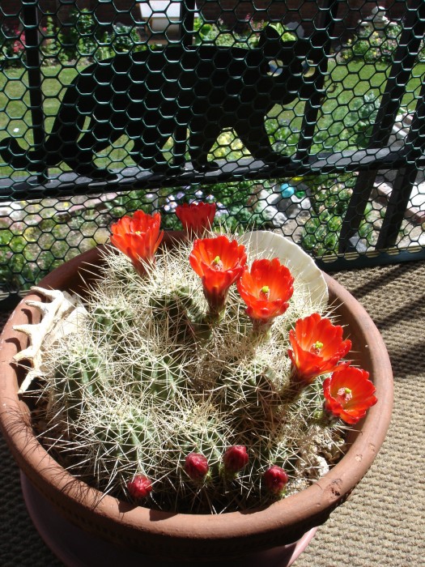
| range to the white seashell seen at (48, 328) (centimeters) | 96 |
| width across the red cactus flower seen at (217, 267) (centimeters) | 5 |
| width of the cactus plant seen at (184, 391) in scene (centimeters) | 28 |
